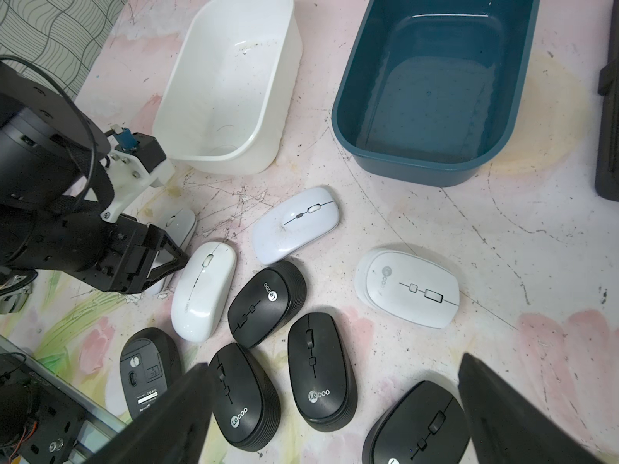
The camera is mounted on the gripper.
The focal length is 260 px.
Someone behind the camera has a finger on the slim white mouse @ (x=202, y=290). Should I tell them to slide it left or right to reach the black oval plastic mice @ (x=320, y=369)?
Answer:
Right
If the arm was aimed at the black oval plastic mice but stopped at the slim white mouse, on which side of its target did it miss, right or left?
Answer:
Left
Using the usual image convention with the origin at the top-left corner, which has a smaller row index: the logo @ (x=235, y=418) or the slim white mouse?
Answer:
The slim white mouse
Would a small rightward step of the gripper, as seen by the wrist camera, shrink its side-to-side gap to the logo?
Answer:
No
